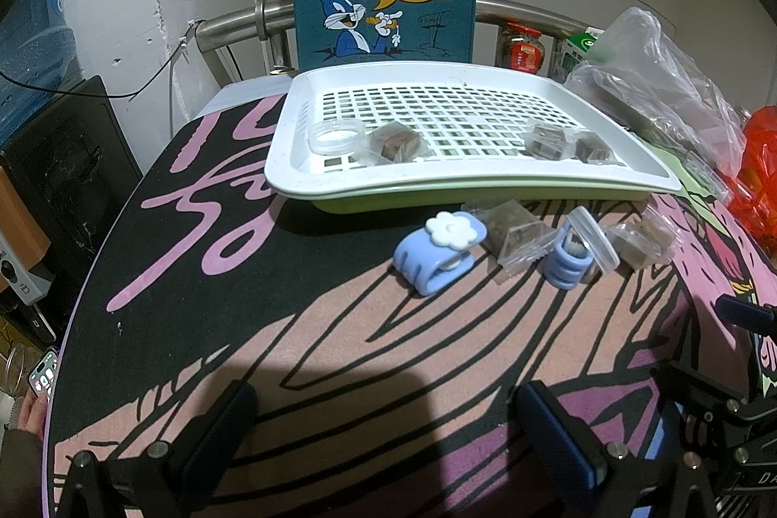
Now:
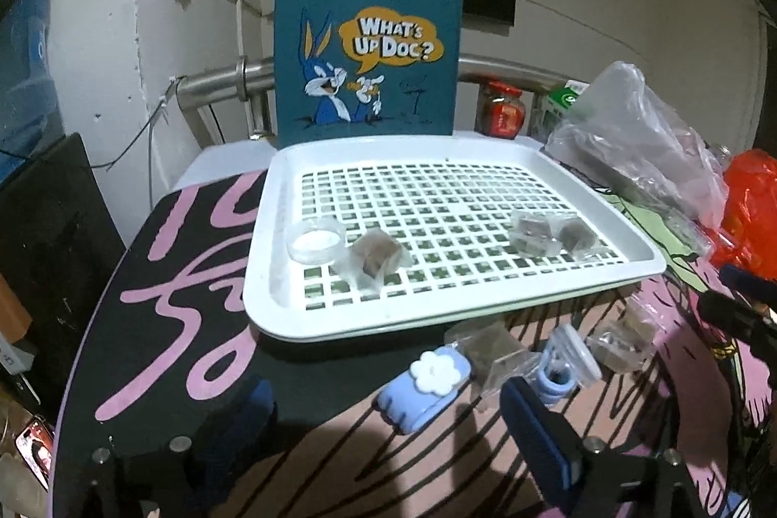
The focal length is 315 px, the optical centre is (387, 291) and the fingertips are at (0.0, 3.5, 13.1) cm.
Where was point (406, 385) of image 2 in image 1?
[421, 239]
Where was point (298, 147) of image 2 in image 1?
[319, 70]
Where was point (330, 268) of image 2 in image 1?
[350, 157]
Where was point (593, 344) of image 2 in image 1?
[610, 232]
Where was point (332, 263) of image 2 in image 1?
[352, 153]
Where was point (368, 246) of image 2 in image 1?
[386, 134]
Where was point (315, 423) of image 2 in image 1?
[328, 286]
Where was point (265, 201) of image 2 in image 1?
[287, 108]
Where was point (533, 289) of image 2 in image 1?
[549, 171]
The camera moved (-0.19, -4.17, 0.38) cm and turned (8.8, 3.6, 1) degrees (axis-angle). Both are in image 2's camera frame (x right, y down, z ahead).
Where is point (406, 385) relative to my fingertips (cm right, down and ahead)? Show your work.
Same point in image 1: (421, 239)
Lens distortion: small
Without the rotation = (421, 239) rotated by (-8.8, -3.6, -1) degrees = (400, 288)
Parallax in y = 288 − 385 = -97 px
Pixels from centre = 288 − 291 = -3 px
Depth = (focal length × move down − pixels from centre × move ahead) ÷ parallax = (315 × (-4.17) − (-3) × 0.38) ÷ (-97) = (-1313.55 − (-1.14)) ÷ (-97) = -1312.41 ÷ (-97) = 13.5 cm
Right of the camera = (x − centre x) × depth ÷ focal length = (406 − 387) × 13.5 ÷ 315 = 0.8 cm
Down from the camera = (y − centre y) × depth ÷ focal length = (385 − 291) × 13.5 ÷ 315 = 4.0 cm
From the fingertips = (right, down, depth) − fingertips = (0.8, 4.0, 13.5) − (0.0, 3.5, 13.1) = (0.8, 0.5, 0.4) cm
Between the fingers? yes
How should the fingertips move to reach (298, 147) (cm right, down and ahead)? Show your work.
Same point in image 1: (319, 70)
Lens distortion: too large to triangulate
Depth by eye ≈ 29.9 cm
Right of the camera ≈ -9.4 cm
Down from the camera ≈ -15.3 cm
From the fingertips = (right, down, depth) − fingertips = (-9.4, -15.3, 29.9) − (0.0, 3.5, 13.1) = (-9.4, -18.8, 16.8) cm
Between the fingers? no
